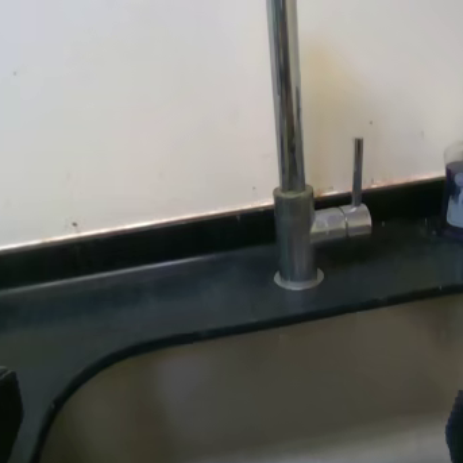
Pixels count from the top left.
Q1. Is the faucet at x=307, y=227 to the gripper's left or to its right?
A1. Right

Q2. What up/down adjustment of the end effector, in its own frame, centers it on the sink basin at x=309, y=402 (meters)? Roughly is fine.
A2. Down: 0.28 m

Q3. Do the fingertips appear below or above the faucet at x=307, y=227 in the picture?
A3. Below

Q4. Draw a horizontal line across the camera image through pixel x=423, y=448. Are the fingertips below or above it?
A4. Above

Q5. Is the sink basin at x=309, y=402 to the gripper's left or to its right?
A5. Right

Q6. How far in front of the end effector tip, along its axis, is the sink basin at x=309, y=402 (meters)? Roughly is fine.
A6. 0.25 m

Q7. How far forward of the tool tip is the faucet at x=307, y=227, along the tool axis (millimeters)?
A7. 307 mm

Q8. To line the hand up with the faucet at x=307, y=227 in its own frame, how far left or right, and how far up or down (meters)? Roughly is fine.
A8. Right: 0.06 m, down: 0.11 m

